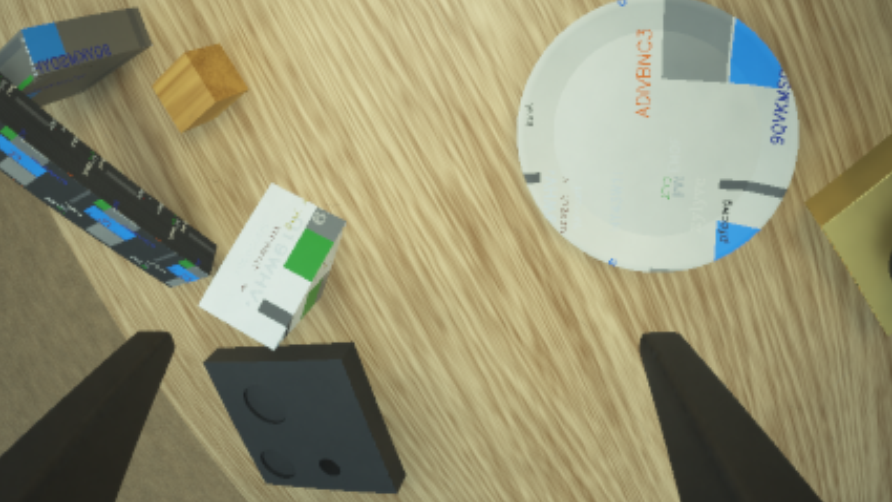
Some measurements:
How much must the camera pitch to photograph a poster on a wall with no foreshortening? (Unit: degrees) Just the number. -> 60
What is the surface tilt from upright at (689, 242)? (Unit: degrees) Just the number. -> 65
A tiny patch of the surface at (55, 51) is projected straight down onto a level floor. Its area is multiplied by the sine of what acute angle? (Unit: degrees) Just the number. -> 0
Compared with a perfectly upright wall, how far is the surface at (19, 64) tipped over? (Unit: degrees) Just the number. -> 89
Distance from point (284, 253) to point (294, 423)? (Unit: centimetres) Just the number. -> 15.5
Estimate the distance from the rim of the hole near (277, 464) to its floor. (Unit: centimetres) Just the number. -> 0.5
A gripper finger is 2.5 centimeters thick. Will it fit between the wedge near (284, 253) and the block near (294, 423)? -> yes
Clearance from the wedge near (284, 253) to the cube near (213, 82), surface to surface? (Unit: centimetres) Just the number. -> 5.9
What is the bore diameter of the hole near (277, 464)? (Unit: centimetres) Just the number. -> 3.4
